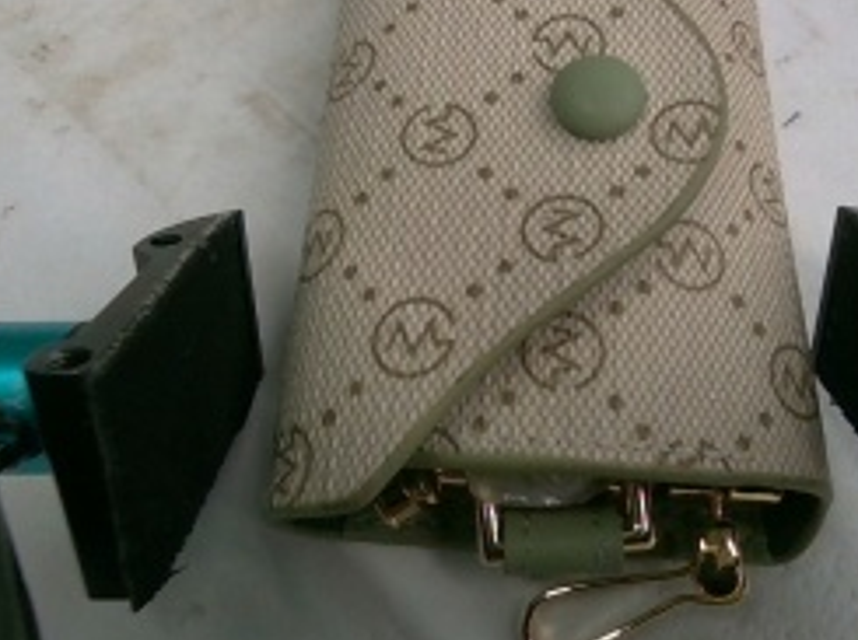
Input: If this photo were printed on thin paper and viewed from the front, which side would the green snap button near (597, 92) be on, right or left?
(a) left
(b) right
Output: b
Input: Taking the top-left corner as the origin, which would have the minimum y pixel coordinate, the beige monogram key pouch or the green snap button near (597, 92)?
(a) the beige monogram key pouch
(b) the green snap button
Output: b
